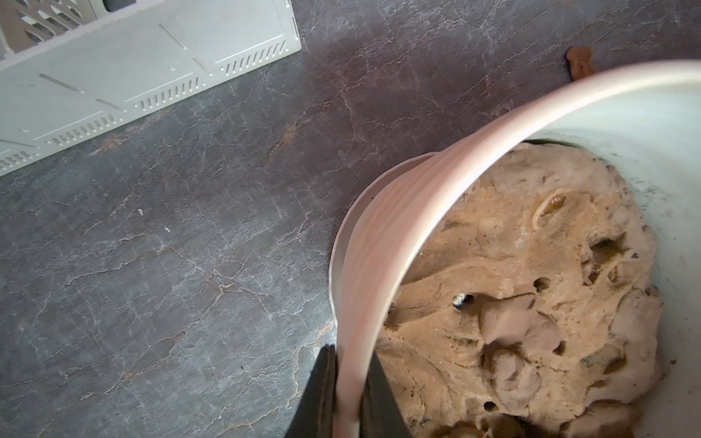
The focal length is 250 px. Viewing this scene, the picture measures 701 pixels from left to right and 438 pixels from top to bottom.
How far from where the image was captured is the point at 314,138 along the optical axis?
9.22 inches

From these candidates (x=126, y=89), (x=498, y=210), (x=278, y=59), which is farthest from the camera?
(x=278, y=59)

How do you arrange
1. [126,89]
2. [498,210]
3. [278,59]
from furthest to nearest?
[278,59] → [126,89] → [498,210]

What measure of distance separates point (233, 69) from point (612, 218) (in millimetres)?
275

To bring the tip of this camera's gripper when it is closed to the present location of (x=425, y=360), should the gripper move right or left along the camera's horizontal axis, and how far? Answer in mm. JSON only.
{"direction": "right", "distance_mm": 37}

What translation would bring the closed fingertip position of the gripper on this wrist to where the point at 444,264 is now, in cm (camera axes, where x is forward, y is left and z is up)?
(1.9, -4.5, 3.0)

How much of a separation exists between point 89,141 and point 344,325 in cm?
29.8

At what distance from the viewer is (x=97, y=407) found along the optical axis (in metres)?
0.240

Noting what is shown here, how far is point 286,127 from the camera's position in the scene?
233mm

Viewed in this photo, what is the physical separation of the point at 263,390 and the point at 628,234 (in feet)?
0.965

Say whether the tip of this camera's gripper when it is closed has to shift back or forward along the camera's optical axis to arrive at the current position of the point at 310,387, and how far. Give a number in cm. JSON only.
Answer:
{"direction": "back", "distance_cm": 2.3}

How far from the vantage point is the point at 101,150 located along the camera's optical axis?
0.229 meters

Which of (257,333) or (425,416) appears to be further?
(257,333)

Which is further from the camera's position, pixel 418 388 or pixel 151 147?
pixel 151 147

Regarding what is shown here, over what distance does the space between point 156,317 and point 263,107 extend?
215 millimetres

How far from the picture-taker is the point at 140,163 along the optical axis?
23.1 cm

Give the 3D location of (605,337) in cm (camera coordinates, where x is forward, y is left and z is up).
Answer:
(11.9, -12.5, -5.5)

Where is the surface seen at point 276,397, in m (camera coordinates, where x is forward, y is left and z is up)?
(0.245, 0.071, -0.168)

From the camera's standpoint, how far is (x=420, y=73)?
0.234 metres

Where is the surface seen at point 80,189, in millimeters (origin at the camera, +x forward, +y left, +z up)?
(230, 251, 25)

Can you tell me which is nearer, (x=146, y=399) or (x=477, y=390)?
(x=477, y=390)

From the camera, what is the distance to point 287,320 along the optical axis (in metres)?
0.241

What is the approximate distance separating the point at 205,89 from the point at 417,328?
0.840 ft

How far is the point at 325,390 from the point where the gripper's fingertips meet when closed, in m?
0.026

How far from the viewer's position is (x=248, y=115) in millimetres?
231

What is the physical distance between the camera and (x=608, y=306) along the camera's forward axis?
0.117m

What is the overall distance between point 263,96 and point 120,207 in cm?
16.8
